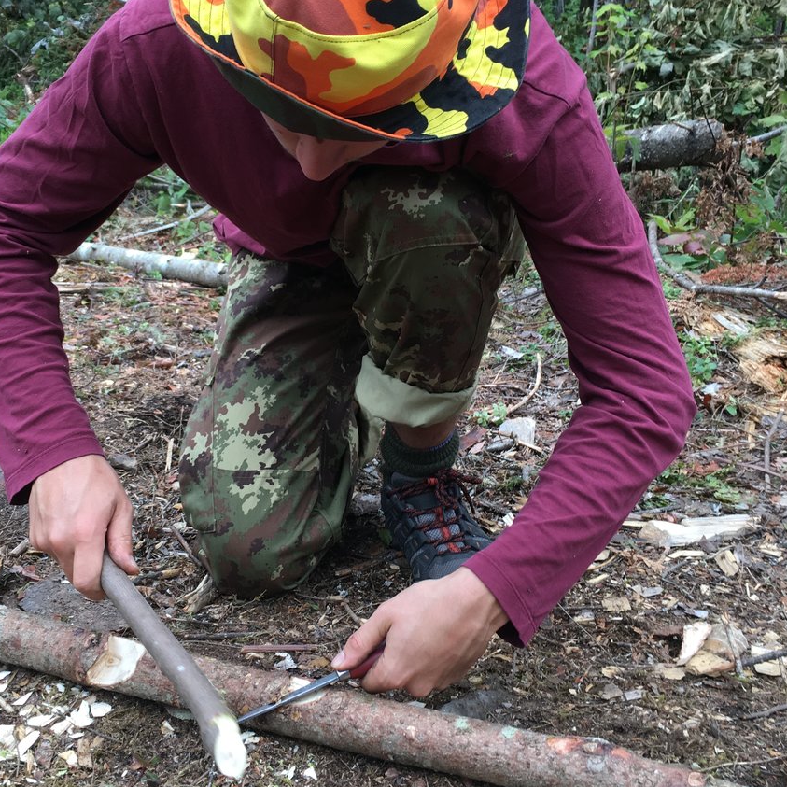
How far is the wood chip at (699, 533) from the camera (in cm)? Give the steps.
Edge pixels: (639, 535), (758, 527)
Real size: about 30.1 cm
Size in the image = sqrt((758 - 639)^2 + (535 - 527)^2) = 119 px
Focal length: about 850 px
Distance from the camera = focal length * real size / size in the image = 850 * 30.1 / 119 = 215.0 cm
